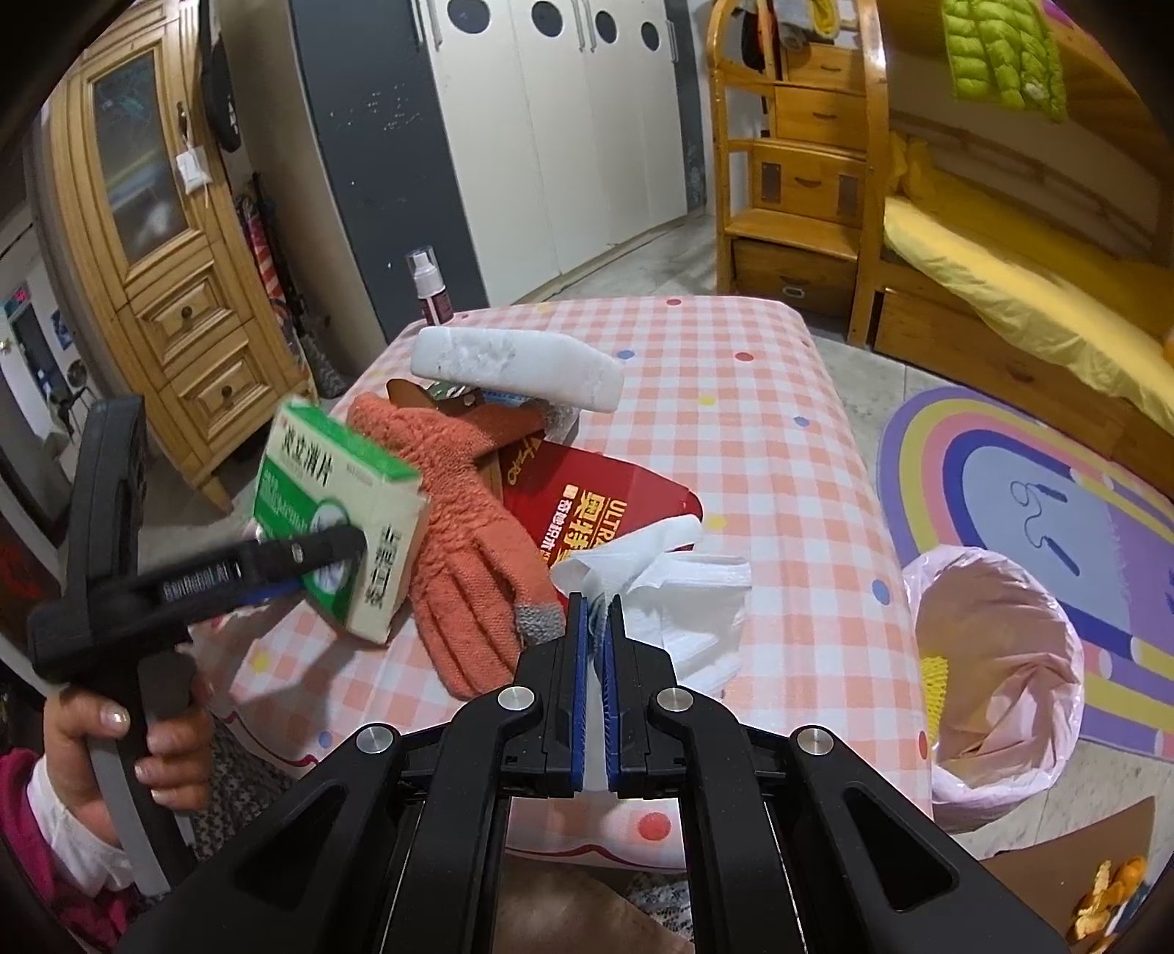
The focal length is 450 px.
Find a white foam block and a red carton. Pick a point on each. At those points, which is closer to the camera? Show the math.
White foam block: at (548, 365), depth ≈ 19.6 cm
Red carton: at (572, 498), depth ≈ 21.6 cm
Comparison: 19.6 < 21.6
Closer to the camera: white foam block
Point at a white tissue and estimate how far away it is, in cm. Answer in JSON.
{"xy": [682, 601], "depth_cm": 13.2}
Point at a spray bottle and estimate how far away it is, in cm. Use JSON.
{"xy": [422, 263], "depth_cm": 42.8}
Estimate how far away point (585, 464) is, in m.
0.221
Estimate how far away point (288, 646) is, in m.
0.212
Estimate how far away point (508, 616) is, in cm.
18.7
